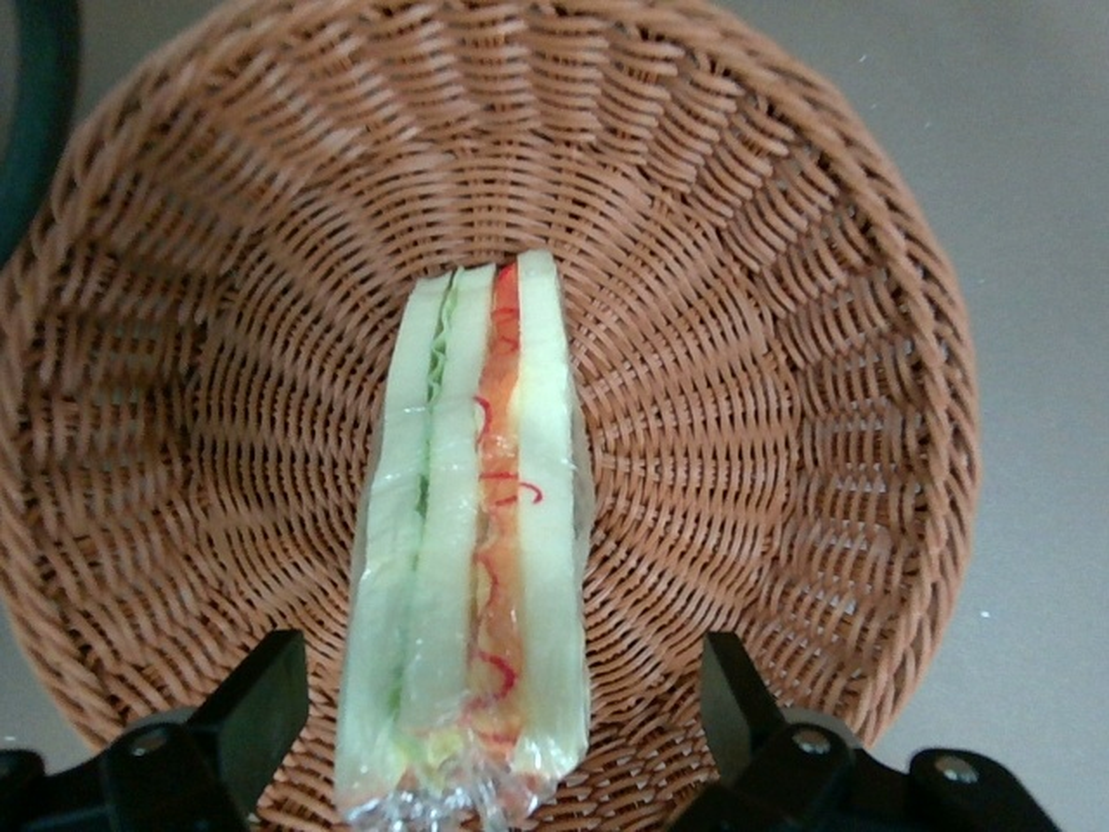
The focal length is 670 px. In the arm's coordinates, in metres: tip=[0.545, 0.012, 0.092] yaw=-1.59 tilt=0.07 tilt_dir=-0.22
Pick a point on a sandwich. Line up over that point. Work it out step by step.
Sandwich: at (472, 538)
Going straight down, the gripper lands at: (509, 640)
Offset right in the picture ≈ -0.008 m
Offset up in the picture ≈ 0.028 m
Picture right, in the arm's axes = (cos(yaw), sin(yaw)) = (cos(-1.59), sin(-1.59)) = (-0.019, -1.000)
Picture up, in the arm's axes = (-sin(yaw), cos(yaw)) = (1.000, -0.019)
Move = offset right × picture right + offset up × picture up = -0.008 × (-0.019, -1.000) + 0.028 × (1.000, -0.019) = (0.028, 0.007) m
Goal = tip + move = (0.545, 0.012) + (0.028, 0.007) = (0.573, 0.019) m
Length of the move = √(0.028² + 0.007²) = 0.029 m
Lined up already (within 0.02 m)? 0.029 ≥ 0.02, so no
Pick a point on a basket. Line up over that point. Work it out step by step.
Basket: at (763, 434)
Going straight down, the gripper lands at: (509, 640)
Offset right in the picture ≈ 0.085 m
Offset up in the picture ≈ 0.042 m
Picture right, in the arm's axes = (cos(yaw), sin(yaw)) = (cos(-1.59), sin(-1.59)) = (-0.019, -1.000)
Picture up, in the arm's axes = (-sin(yaw), cos(yaw)) = (1.000, -0.019)
Move = offset right × picture right + offset up × picture up = 0.085 × (-0.019, -1.000) + 0.042 × (1.000, -0.019) = (0.040, -0.086) m
Goal = tip + move = (0.545, 0.012) + (0.040, -0.086) = (0.585, -0.074) m
Length of the move = √(0.040² + (-0.086)²) = 0.095 m
Lined up already (within 0.02 m)? 0.095 ≥ 0.02, so no
